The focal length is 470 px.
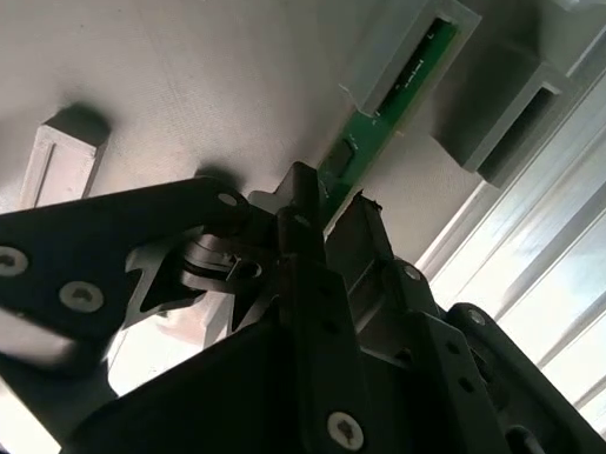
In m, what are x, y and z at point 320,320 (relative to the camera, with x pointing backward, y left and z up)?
(-0.083, -0.003, -0.017)

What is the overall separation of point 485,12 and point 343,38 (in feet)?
0.14

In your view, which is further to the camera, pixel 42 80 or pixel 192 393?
pixel 42 80

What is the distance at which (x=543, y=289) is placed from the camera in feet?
0.65

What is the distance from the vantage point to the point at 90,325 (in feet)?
0.22

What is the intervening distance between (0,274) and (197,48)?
0.307 feet

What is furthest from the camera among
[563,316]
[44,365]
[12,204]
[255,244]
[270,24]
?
[563,316]

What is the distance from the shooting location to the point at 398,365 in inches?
3.69

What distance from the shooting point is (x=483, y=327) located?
4.69 inches

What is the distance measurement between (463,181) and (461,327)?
0.213ft

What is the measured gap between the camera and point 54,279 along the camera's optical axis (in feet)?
0.24

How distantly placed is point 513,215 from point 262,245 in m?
0.11

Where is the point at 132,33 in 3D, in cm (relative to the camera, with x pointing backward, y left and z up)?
(-13.5, 5.0, 5.7)

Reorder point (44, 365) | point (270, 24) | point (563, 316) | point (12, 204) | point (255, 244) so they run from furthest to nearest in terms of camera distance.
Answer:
point (563, 316)
point (12, 204)
point (270, 24)
point (255, 244)
point (44, 365)

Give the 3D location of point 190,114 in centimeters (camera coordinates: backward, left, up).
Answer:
(-14.8, 3.6, 3.6)

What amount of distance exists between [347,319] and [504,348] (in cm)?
5.0

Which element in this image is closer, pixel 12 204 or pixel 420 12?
pixel 420 12

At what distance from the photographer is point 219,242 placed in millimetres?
107

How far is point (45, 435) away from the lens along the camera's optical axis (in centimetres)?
6.2

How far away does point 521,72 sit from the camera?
129mm

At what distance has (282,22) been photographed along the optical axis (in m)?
0.14

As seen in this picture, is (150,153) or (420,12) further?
(150,153)

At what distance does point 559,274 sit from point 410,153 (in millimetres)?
91
